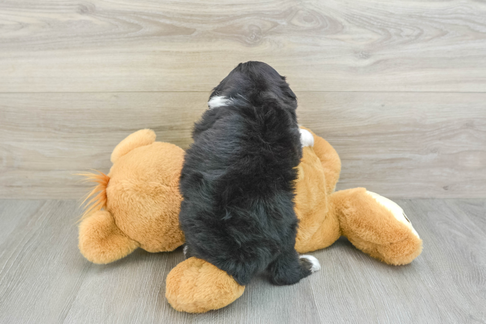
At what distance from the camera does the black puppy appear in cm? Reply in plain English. The range from the camera to the black puppy is 52.1 centimetres.
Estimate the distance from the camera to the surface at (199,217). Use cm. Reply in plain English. The surface at (199,217) has a depth from the camera of 52.9 centimetres.
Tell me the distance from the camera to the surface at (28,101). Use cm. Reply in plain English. Seen from the camera, the surface at (28,101) lies at a depth of 75.9 centimetres.
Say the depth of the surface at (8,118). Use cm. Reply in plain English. The surface at (8,118) sits 77.2 centimetres from the camera.
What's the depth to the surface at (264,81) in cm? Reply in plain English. The camera's distance to the surface at (264,81) comes out to 56.0 centimetres.
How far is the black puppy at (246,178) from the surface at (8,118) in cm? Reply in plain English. The black puppy at (246,178) and the surface at (8,118) sit about 49.6 centimetres from each other.
